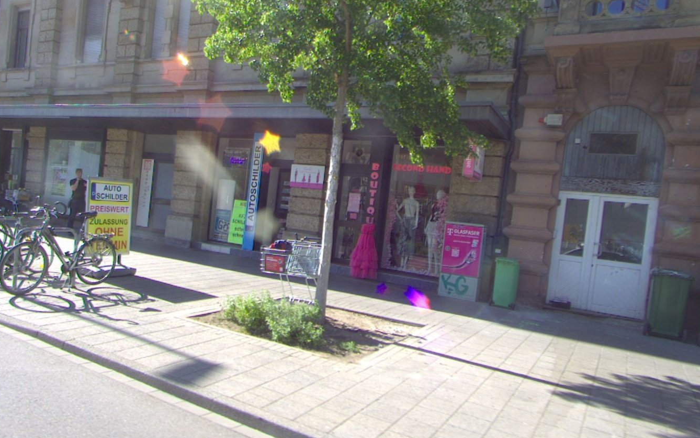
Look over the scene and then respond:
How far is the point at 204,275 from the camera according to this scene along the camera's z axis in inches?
383

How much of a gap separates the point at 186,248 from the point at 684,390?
11.5m

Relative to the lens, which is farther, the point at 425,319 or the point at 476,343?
the point at 425,319

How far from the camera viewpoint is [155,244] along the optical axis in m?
13.9

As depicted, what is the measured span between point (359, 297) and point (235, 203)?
620cm

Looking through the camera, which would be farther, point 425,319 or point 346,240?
point 346,240

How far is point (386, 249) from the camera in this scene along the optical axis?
1231 centimetres

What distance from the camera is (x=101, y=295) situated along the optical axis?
7.12m

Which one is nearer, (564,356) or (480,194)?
(564,356)

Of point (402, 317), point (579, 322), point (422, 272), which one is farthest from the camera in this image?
point (422, 272)

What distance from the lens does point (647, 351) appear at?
7.36 meters

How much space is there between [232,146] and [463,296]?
29.6 feet

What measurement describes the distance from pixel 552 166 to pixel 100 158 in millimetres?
12880

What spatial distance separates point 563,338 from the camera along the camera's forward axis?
25.0ft

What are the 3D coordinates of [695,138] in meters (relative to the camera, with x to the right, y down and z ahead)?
(5.63, -1.27, 8.82)

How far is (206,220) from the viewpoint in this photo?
555 inches

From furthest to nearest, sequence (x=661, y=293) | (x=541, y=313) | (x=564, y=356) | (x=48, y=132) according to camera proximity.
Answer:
(x=48, y=132) → (x=541, y=313) → (x=661, y=293) → (x=564, y=356)

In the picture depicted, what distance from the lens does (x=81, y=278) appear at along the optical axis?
732cm

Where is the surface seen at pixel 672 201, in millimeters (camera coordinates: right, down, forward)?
(5410, -275, 9013)

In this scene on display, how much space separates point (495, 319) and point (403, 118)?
359 cm

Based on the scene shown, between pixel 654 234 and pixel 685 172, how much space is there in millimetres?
1126

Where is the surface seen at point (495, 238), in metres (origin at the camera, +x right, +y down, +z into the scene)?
(2.85, 0.37, 10.30)

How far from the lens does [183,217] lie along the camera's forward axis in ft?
45.9
